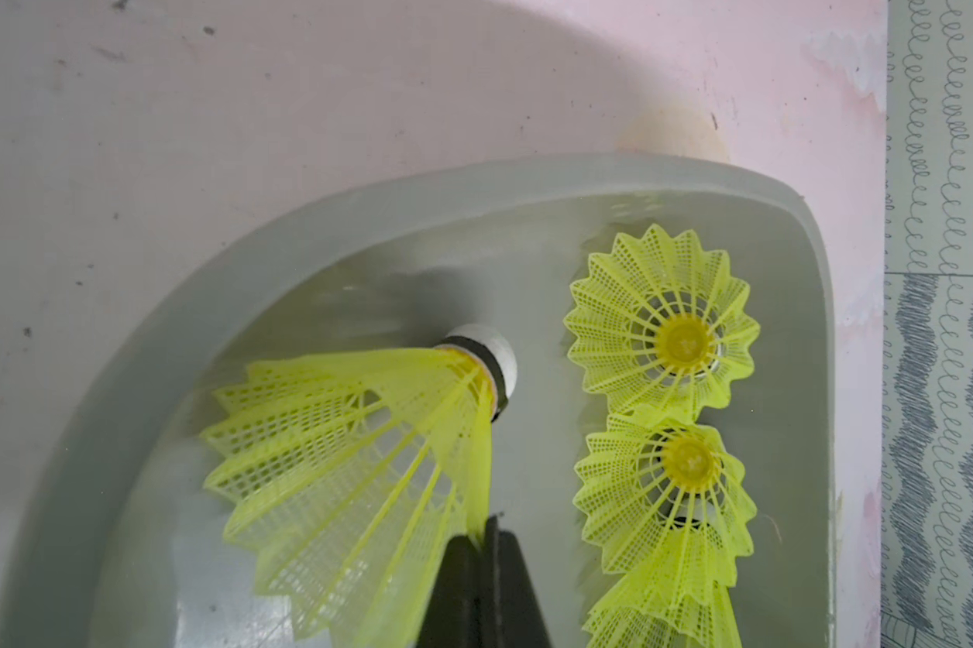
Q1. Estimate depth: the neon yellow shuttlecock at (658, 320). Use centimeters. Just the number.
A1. 19.5

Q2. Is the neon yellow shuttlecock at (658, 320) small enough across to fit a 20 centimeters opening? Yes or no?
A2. yes

